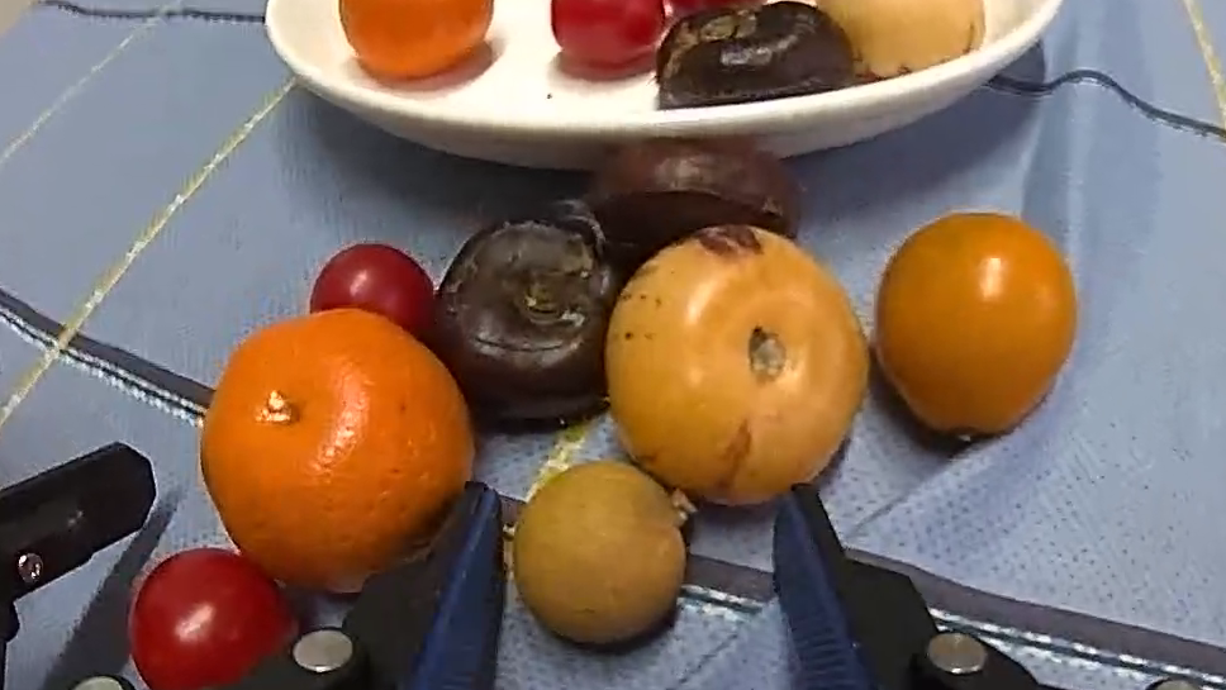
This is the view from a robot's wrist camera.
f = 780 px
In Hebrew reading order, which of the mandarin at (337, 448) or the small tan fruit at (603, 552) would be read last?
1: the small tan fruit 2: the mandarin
2: the mandarin
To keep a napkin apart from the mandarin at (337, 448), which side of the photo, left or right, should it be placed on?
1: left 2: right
2: right
